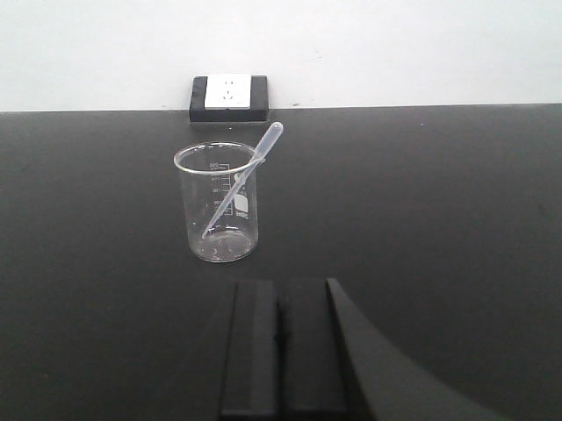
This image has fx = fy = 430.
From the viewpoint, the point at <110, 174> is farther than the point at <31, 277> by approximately 0.21 meters.
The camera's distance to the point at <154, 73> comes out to 0.87 meters.
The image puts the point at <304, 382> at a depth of 0.08 meters.
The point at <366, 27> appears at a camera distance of 0.82 meters.
